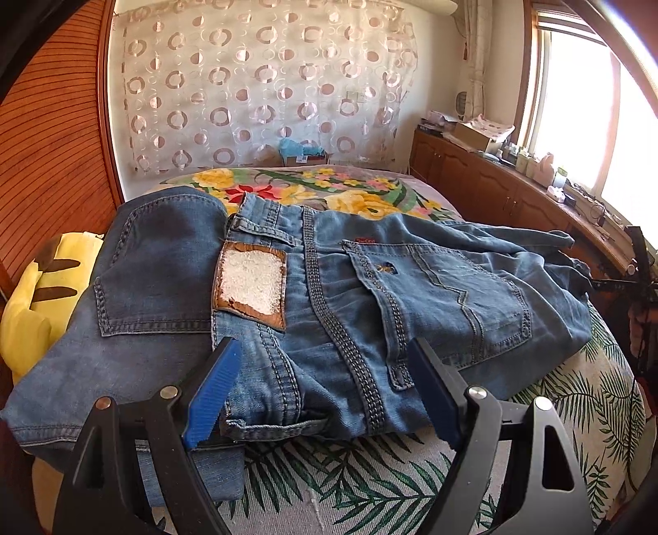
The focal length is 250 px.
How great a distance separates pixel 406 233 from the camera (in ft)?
0.78

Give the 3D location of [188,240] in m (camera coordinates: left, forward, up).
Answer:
(0.102, 0.173, 0.027)

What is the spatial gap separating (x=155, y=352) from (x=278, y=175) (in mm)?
1089

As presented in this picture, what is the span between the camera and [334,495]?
10.2 cm

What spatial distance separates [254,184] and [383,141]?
1.26 m

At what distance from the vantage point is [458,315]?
161 mm

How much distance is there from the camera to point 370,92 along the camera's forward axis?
145.9 centimetres

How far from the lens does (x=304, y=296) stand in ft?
0.59

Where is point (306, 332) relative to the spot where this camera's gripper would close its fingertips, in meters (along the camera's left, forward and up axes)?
(0.010, 0.024, 0.000)

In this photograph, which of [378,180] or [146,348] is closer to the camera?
[146,348]

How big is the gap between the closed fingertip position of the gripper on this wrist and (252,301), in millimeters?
54

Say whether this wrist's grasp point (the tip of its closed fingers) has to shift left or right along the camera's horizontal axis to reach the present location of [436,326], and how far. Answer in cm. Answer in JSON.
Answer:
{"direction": "right", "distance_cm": 7.4}

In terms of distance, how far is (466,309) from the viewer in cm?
16.7

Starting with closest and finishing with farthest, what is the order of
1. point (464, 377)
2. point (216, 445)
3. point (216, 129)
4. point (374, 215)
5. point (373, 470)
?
point (216, 445) → point (373, 470) → point (464, 377) → point (374, 215) → point (216, 129)

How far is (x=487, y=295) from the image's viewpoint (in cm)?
18.6

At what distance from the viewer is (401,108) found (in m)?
1.60

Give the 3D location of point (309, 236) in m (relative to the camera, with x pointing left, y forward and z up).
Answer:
(0.012, 0.226, 0.035)

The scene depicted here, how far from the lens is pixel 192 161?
4.935 ft

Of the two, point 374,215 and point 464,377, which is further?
point 374,215

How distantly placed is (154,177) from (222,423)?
199.3 cm

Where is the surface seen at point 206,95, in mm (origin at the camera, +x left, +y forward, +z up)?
(766, 1223, 1188)

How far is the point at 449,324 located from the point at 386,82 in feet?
6.39

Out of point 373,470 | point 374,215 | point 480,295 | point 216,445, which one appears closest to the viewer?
point 216,445

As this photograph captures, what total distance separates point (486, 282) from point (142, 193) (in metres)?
2.12

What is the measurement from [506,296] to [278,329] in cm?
19.6

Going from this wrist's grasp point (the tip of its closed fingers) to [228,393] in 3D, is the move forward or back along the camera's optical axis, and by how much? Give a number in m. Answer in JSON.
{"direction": "back", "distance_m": 0.041}

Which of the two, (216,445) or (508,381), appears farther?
(508,381)
